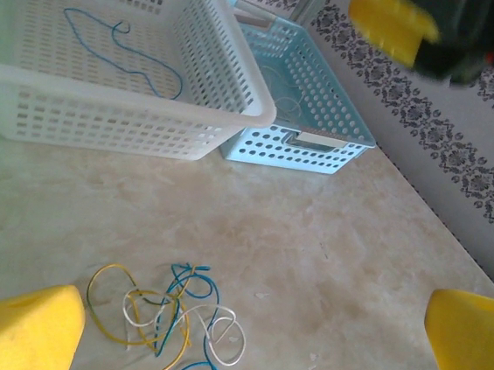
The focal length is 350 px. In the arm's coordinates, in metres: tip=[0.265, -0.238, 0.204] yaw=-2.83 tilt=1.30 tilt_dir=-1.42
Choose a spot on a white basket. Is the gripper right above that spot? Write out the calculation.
White basket: at (45, 91)
Where the gripper would land: below the image
Offset right in the image ≈ -0.104 m
Offset up in the image ≈ 0.149 m
Image right, in the arm's axes = (cos(yaw), sin(yaw)) = (cos(-2.83), sin(-2.83)) = (-0.952, -0.307)
Image up, in the arm's axes = (-sin(yaw), cos(yaw)) = (0.307, -0.952)
Move = offset right × image right + offset up × image up = -0.104 × (-0.952, -0.307) + 0.149 × (0.307, -0.952) = (0.145, -0.110) m
New position = tip + move = (0.265, -0.238) + (0.145, -0.110) = (0.410, -0.348) m
Length of the move = √(0.145² + (-0.110)²) = 0.182 m
Lined up (within 0.02 m)? 0.182 ≥ 0.02, so no
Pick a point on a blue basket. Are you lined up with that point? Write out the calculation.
Blue basket: at (318, 133)
Where the gripper would land: below the image
Offset right in the image ≈ 0.139 m
Offset up in the image ≈ 0.283 m
Image right, in the arm's axes = (cos(yaw), sin(yaw)) = (cos(-2.83), sin(-2.83)) = (-0.952, -0.307)
Image up, in the arm's axes = (-sin(yaw), cos(yaw)) = (0.307, -0.952)
Move = offset right × image right + offset up × image up = 0.139 × (-0.952, -0.307) + 0.283 × (0.307, -0.952) = (-0.045, -0.312) m
New position = tip + move = (0.265, -0.238) + (-0.045, -0.312) = (0.220, -0.550) m
Length of the move = √((-0.045)² + (-0.312)²) = 0.315 m
Lined up (within 0.02 m)? 0.315 ≥ 0.02, so no
